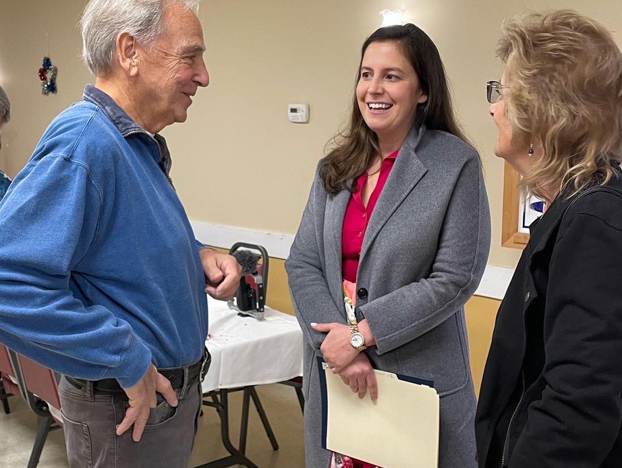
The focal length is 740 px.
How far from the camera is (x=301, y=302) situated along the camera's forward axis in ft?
6.41

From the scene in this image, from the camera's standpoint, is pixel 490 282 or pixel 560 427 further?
pixel 490 282

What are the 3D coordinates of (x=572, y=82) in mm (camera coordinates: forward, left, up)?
(1175, -411, 238)

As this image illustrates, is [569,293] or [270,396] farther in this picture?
[270,396]

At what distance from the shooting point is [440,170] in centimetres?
183

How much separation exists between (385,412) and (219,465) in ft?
4.78

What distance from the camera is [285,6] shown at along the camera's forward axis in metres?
4.45

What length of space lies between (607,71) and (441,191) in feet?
2.21

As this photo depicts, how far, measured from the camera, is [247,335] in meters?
2.97

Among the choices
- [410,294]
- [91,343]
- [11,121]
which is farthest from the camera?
[11,121]

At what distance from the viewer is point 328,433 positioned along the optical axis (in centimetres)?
191

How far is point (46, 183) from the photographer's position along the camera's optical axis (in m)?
1.28

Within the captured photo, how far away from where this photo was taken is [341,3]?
409cm

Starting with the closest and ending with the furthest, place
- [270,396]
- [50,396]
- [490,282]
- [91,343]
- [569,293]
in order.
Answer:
[569,293], [91,343], [50,396], [490,282], [270,396]

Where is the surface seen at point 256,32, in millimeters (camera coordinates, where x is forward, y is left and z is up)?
(4676, 345, 1274)

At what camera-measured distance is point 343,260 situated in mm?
1941

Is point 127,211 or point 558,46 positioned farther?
point 127,211

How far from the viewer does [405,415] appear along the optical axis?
1.82m

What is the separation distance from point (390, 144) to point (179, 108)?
2.05 feet

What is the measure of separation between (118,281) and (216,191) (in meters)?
3.81

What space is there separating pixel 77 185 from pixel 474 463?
1.20m

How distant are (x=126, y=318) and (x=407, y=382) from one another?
74 cm

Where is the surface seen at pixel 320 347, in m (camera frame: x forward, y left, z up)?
(1.88, -0.02, -0.29)
